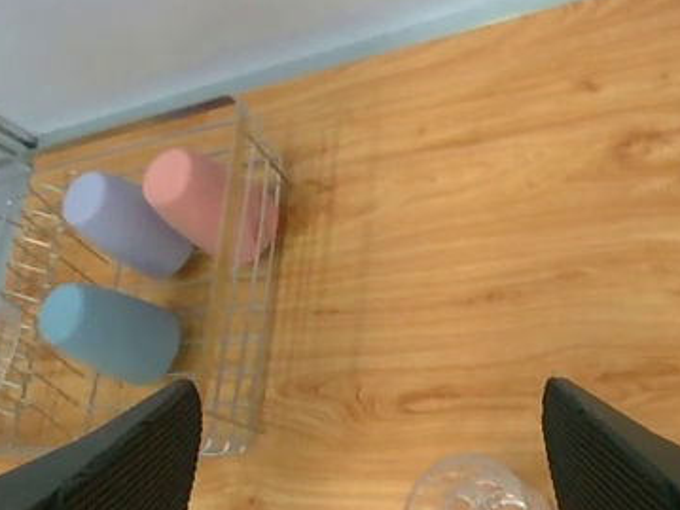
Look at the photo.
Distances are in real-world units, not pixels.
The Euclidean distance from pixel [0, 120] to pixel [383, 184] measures 0.59 m.
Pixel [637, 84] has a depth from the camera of 0.56 m.
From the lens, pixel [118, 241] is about 0.66 m away.
